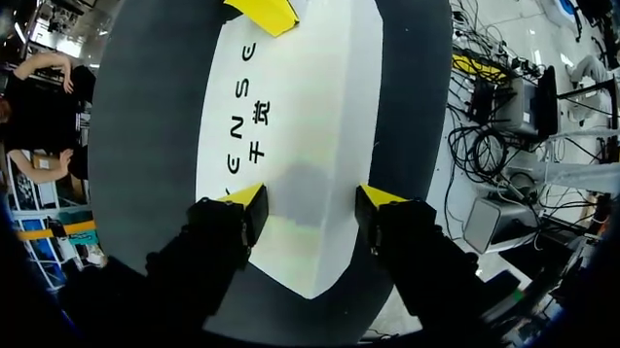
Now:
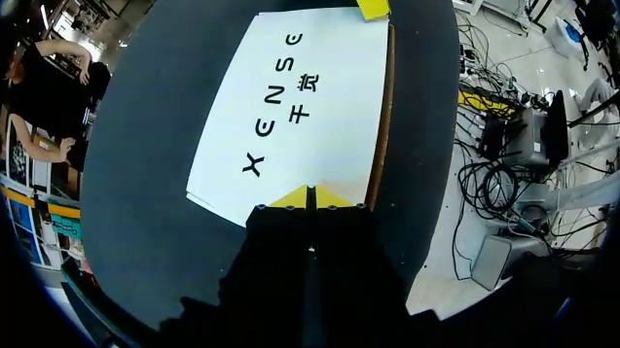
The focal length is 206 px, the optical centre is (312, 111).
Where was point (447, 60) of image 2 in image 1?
[439, 64]
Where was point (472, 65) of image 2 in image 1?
[461, 27]
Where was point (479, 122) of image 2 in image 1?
[468, 86]
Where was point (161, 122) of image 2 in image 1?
[152, 142]
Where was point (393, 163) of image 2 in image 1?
[379, 176]
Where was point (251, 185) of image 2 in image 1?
hidden
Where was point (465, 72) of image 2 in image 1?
[454, 34]
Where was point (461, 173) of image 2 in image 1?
[451, 136]
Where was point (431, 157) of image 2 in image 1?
[416, 169]
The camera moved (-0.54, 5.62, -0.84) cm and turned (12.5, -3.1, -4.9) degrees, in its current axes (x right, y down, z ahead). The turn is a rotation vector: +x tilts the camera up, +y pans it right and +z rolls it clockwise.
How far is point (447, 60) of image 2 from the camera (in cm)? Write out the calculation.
Same point in image 1: (439, 64)
Lens distortion: too large to triangulate
Depth ≈ 18.1 cm
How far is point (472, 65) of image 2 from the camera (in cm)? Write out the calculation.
Same point in image 1: (461, 27)
Lens distortion: too large to triangulate
Depth ≈ 89.8 cm
